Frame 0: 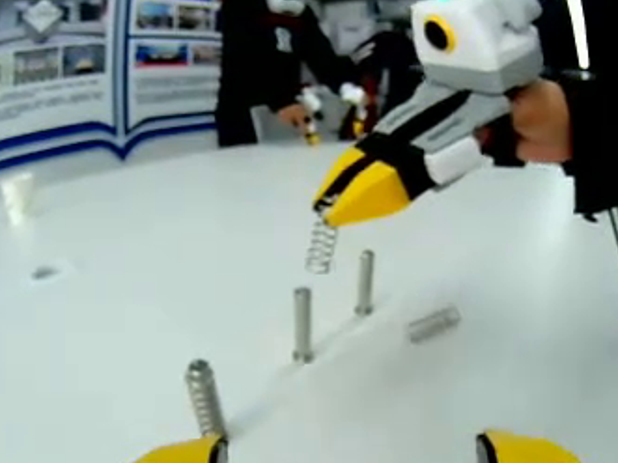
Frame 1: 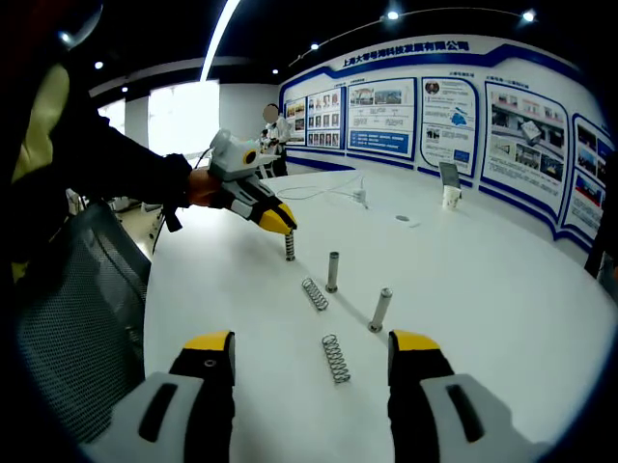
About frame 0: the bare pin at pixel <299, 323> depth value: 0.271 m
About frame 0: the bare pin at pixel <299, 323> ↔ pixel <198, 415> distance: 0.101 m
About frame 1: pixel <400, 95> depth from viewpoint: 1.793 m
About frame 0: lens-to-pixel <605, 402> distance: 0.210 m
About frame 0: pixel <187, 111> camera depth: 2.369 m
